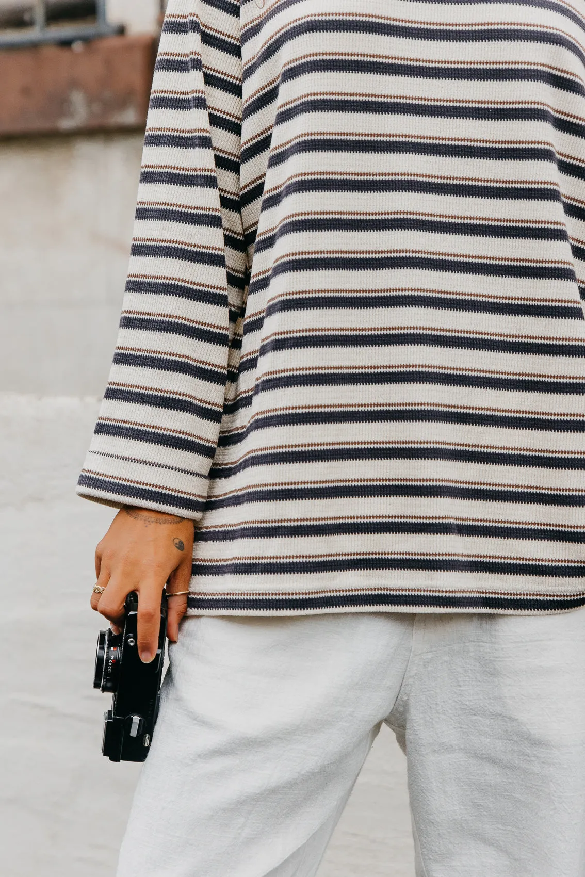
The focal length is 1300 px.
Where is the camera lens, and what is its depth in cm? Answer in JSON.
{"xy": [107, 660], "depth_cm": 97.7}
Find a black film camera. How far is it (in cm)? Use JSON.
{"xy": [129, 686], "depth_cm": 98.0}
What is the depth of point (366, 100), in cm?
94.7
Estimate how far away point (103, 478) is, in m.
0.963
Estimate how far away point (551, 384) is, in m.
0.961
